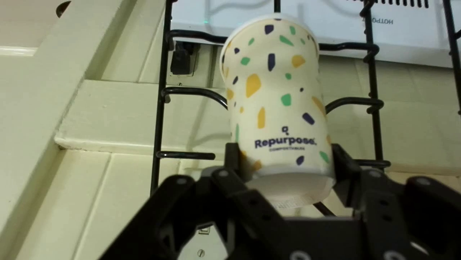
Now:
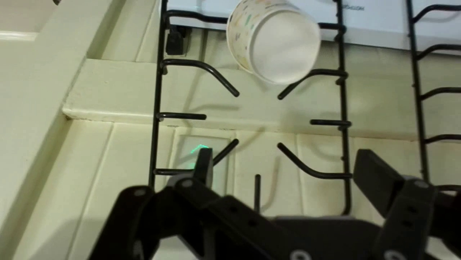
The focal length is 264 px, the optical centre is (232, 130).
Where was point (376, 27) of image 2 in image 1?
[410, 43]
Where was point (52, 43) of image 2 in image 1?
[49, 61]
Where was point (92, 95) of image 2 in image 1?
[88, 122]
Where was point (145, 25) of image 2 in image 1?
[150, 40]
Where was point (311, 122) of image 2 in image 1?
hidden
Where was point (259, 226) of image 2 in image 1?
on the gripper
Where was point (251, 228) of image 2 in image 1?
on the gripper
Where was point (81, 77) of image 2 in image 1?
[77, 101]
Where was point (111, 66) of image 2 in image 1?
[110, 88]
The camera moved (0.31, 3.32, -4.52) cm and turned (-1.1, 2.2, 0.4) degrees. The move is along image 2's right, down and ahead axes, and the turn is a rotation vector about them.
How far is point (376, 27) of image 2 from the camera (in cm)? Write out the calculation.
Match in image 1: (410, 43)
Lens distortion: small
Without the rotation = (410, 43) rotated by (1.1, -2.2, -0.4) degrees = (396, 38)
Disparity in x = 396 - 376 = 20 px
Pixels from centre = 396 - 232 = 164 px
Depth = (focal length * move right - pixels from centre * move ahead) / disparity = (264 * 0.31 - 164 * (-4.52)) / 20 = (81.84 - (-741.28)) / 20 = 823.12 / 20 = 41.2 cm
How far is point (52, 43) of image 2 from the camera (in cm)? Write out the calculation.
Match in image 1: (49, 61)
Lens distortion: small
Without the rotation = (49, 61) rotated by (1.1, -2.2, -0.4) degrees = (32, 55)
Disparity in x = 32 - 52 = -20 px
Pixels from centre = 32 - 232 = -200 px
Depth = (focal length * move right - pixels from centre * move ahead) / disparity = (264 * 0.31 - (-200) * (-4.52)) / (-20) = (81.84 - 904) / (-20) = -822.16 / (-20) = 41.1 cm
